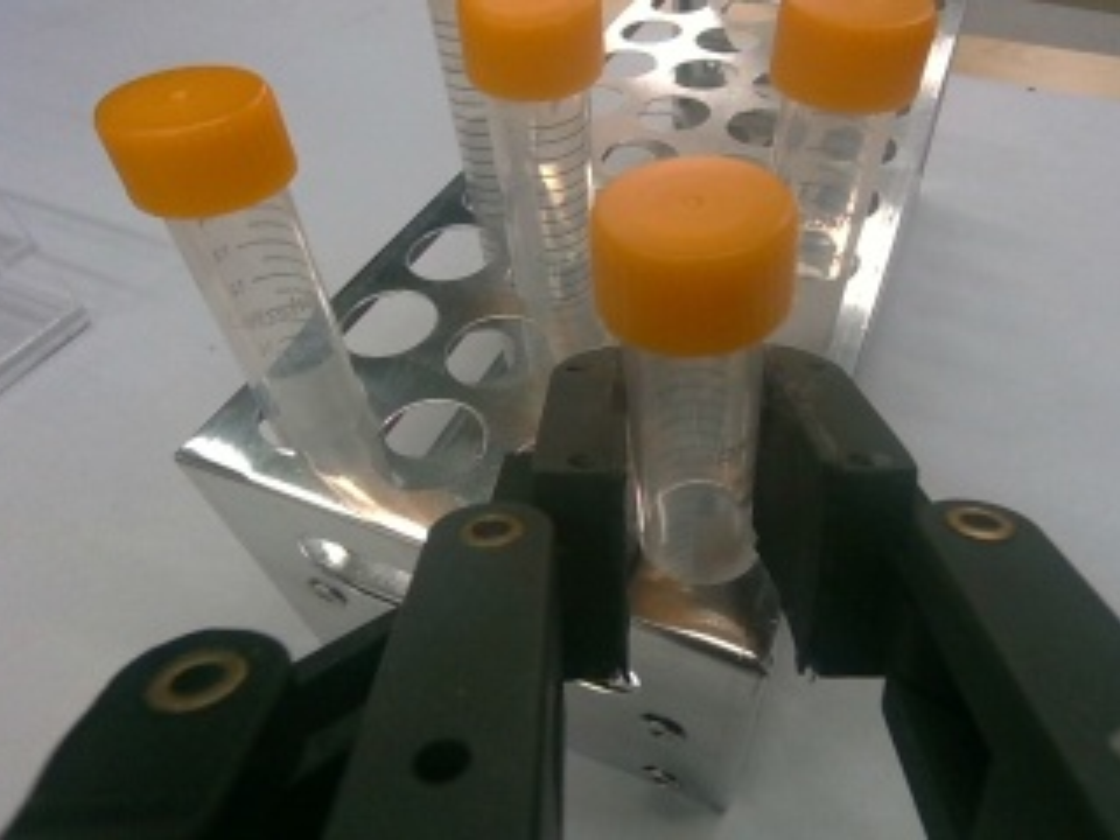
Question: A speaker who always confuses left and right asks for 'the left one' of the orange cap at (190, 127) and the orange-capped tube at (694, 215) in this picture. Which do they actually want, the orange-capped tube at (694, 215) or the orange cap at (190, 127)?
Answer: the orange-capped tube

Question: Moving the orange cap at (190, 127) away from the photo's centre by pulling: which side is the puller on, left or right?
Answer: left

